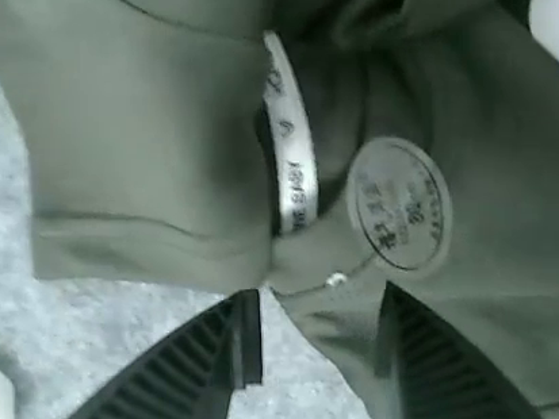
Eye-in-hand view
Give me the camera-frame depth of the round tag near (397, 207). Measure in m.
Maybe 0.169 meters.
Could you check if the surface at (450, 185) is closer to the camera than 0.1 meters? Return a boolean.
False
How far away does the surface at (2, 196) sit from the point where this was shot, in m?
About 0.190 meters.
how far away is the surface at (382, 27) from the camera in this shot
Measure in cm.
Estimated at 15.6 centimeters.
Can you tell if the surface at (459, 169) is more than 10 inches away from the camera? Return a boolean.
False
